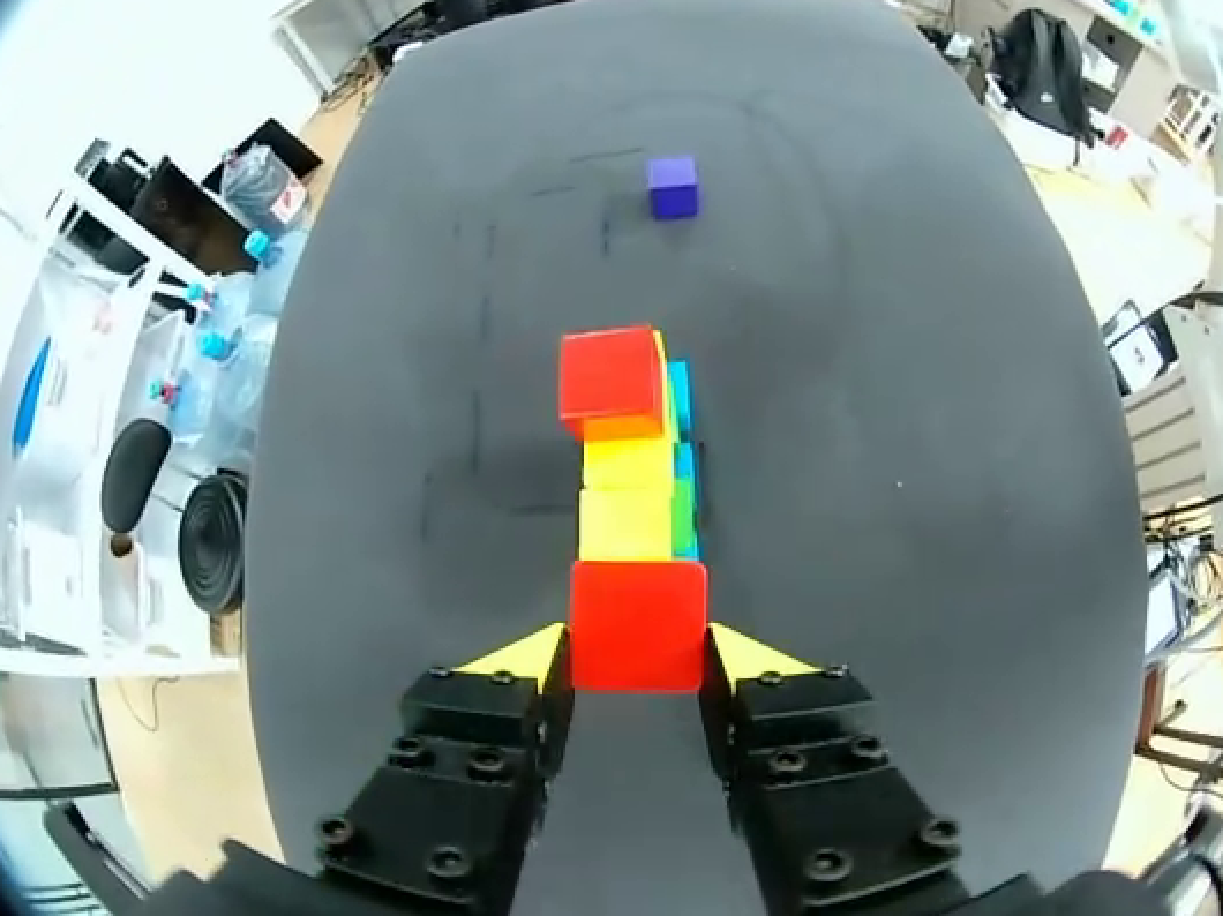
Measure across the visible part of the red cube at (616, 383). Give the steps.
True size ≈ 3.3 cm
Endpoints: (559, 388), (663, 380)
Apparent size = √((663 − 559)² + (388 − 380)²) = 104 px
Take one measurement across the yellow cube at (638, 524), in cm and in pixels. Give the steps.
True size ≈ 3.2 cm
Endpoints: (580, 524), (672, 524)
Apparent size = 672 − 580 = 92 px
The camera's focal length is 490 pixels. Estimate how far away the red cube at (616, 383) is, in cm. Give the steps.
Distance from the camera = focal length × true size ÷ apparent size = 490 × 3.3 ÷ 104 = 15.5 cm
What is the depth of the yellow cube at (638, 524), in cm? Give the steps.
Distance from the camera = focal length × true size ÷ apparent size = 490 × 3.2 ÷ 92 = 17.0 cm
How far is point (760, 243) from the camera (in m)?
0.291
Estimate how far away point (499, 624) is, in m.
0.251
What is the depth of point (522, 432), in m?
0.278
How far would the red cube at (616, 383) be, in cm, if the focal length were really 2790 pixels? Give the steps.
Distance from the camera = focal length × true size ÷ apparent size = 2790 × 3.3 ÷ 104 = 88.5 cm
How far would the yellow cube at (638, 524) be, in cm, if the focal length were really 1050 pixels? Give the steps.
Distance from the camera = focal length × true size ÷ apparent size = 1050 × 3.2 ÷ 92 = 36.5 cm
